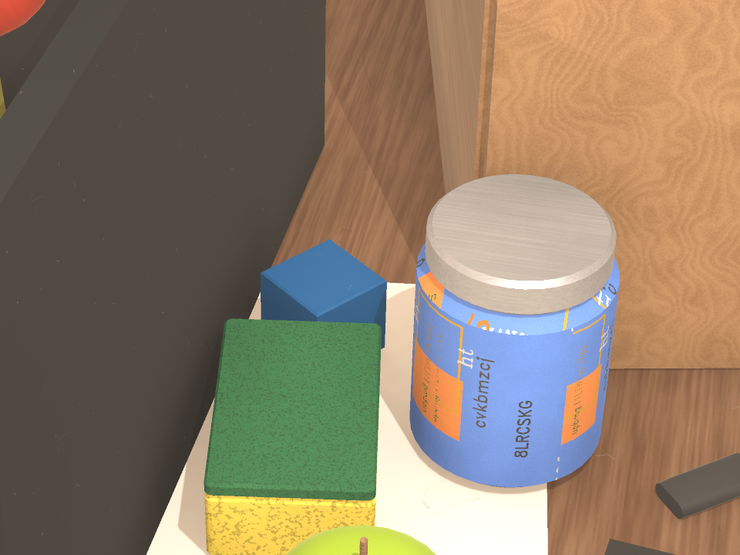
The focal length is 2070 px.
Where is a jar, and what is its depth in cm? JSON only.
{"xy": [512, 330], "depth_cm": 71.8}
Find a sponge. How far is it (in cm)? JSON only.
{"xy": [291, 434], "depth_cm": 73.8}
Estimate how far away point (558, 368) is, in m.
0.730
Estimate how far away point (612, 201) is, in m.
0.775
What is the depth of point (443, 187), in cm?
92.5
